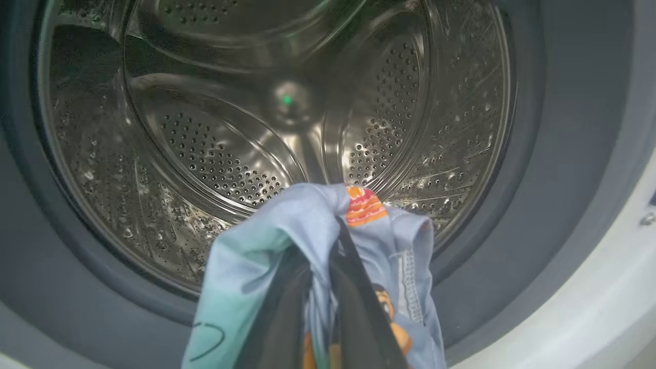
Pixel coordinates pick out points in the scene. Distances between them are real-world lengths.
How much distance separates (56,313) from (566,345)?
0.319m

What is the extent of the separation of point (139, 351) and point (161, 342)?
1.6 cm

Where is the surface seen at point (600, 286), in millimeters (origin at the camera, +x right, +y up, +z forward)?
(170, -65, 147)

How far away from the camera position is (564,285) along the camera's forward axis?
13.9 centimetres

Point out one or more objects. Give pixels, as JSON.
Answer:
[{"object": "grey rubber ring", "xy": [538, 180]}]

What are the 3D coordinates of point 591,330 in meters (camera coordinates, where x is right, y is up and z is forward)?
(0.182, -0.102, 0.163)

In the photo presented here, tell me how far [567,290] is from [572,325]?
46mm

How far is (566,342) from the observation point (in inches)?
6.62

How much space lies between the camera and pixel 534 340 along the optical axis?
0.535 feet

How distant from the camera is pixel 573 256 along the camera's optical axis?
0.422 ft

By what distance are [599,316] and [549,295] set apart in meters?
0.061

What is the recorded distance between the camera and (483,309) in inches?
6.35

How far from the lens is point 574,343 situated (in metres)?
0.167

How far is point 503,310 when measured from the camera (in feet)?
0.497

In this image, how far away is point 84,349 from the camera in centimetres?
13.1
